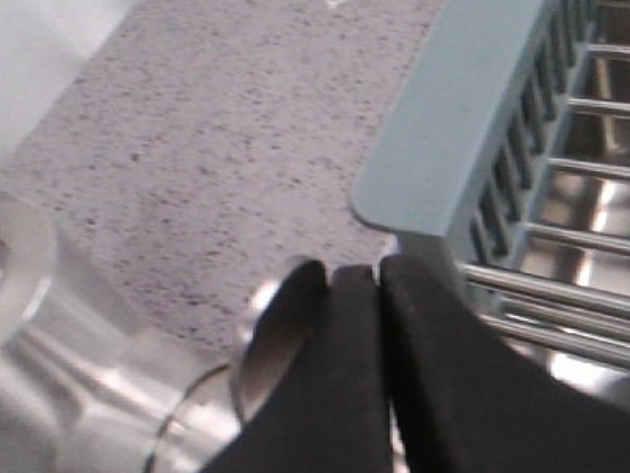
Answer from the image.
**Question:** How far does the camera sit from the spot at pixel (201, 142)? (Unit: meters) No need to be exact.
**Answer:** 0.31 meters

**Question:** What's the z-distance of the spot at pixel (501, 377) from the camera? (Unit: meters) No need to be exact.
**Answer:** 0.08 meters

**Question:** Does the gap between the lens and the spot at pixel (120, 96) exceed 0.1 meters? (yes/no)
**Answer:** Yes

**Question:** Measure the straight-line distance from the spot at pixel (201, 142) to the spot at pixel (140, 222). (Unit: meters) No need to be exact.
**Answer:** 0.04 meters

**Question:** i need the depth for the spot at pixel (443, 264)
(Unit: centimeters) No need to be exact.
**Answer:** 24 centimeters

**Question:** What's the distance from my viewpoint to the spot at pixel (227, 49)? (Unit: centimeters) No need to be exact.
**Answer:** 35 centimeters

